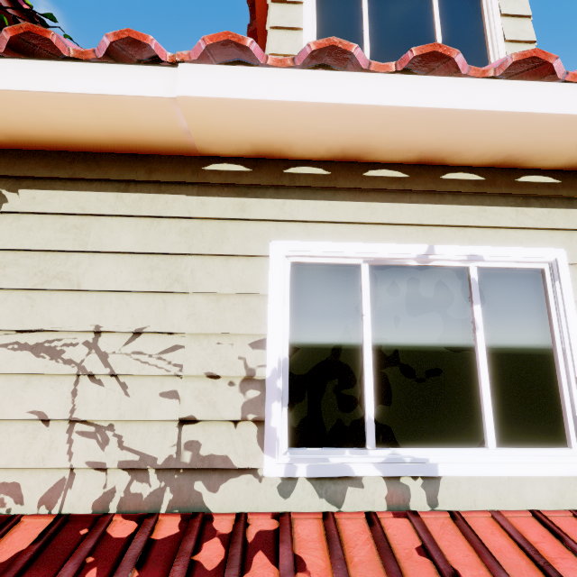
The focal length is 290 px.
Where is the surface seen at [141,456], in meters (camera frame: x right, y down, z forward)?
(-0.83, 0.95, 1.62)

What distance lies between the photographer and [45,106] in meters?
1.59

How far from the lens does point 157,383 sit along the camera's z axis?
5.60ft

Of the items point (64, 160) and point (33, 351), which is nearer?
point (33, 351)

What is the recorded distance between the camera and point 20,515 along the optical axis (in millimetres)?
1530

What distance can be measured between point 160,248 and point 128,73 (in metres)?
0.94

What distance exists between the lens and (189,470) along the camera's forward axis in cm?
163

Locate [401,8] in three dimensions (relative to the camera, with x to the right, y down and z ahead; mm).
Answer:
(923, -2284, 2354)

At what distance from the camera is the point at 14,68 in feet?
4.94

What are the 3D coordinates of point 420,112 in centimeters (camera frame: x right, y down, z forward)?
(73, -97, 159)

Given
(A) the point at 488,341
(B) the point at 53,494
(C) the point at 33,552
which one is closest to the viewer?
(C) the point at 33,552

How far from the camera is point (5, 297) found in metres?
1.76

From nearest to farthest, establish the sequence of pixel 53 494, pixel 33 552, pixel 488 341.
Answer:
pixel 33 552, pixel 53 494, pixel 488 341

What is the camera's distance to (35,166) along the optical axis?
1917 mm

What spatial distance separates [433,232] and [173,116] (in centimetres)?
177

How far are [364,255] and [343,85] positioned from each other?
3.18ft

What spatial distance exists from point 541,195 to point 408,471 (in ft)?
6.79

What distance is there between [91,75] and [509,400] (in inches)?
121

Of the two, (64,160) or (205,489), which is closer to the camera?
(205,489)

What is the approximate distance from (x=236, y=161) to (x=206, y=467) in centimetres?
192

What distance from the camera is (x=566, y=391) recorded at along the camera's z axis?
1.82 metres

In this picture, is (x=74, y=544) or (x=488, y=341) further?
(x=488, y=341)

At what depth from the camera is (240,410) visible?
1.69 m
